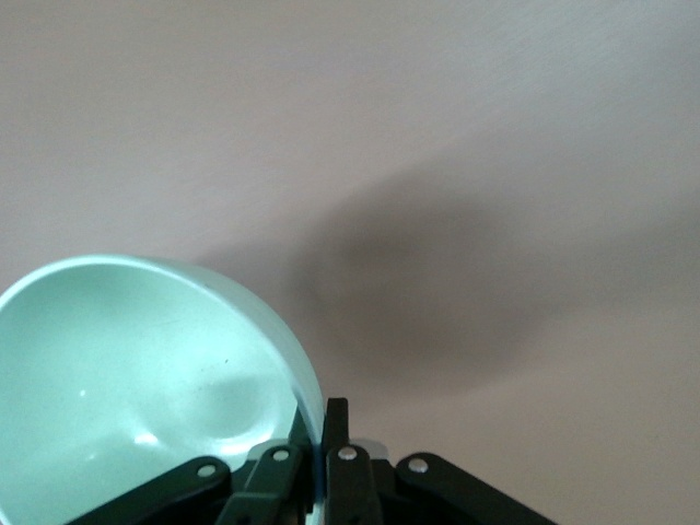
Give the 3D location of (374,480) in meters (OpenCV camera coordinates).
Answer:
(0.006, 0.056, 0.108)

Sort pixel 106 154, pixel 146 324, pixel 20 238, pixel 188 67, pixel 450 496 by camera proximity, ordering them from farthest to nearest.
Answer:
pixel 20 238 > pixel 106 154 > pixel 188 67 > pixel 146 324 > pixel 450 496

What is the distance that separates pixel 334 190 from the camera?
247mm

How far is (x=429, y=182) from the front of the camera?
0.770 feet

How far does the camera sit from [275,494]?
9.5 cm

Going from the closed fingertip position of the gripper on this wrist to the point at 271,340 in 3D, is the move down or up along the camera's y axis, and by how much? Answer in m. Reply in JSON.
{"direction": "up", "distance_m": 0.035}

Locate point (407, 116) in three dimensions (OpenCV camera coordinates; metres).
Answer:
(0.030, -0.080, 0.228)

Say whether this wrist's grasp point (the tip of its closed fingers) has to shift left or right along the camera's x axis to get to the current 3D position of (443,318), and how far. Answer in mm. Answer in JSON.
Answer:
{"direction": "right", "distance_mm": 65}

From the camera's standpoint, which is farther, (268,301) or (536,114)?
(268,301)

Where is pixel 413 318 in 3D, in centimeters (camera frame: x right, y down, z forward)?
(3.7, 3.3, 25.7)

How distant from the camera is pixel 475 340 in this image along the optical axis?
0.831ft

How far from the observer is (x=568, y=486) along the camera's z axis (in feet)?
0.87

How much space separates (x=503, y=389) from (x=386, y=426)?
0.261 feet

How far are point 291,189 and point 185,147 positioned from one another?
0.237ft

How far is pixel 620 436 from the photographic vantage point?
0.820ft

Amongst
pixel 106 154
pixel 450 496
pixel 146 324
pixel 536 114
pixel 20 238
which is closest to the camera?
pixel 450 496

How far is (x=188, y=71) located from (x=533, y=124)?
0.642ft

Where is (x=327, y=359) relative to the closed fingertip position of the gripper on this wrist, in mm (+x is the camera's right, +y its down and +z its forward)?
(-6, 2, 113)

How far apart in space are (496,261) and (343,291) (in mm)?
91

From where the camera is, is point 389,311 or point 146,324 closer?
point 146,324

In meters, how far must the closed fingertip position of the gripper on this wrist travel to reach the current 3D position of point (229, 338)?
0.05

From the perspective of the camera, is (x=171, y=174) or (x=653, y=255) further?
(x=171, y=174)

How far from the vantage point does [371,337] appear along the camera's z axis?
0.27 m

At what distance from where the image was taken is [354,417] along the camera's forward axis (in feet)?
0.93

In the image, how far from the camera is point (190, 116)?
0.25 meters

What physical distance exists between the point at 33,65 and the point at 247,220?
16.9 cm
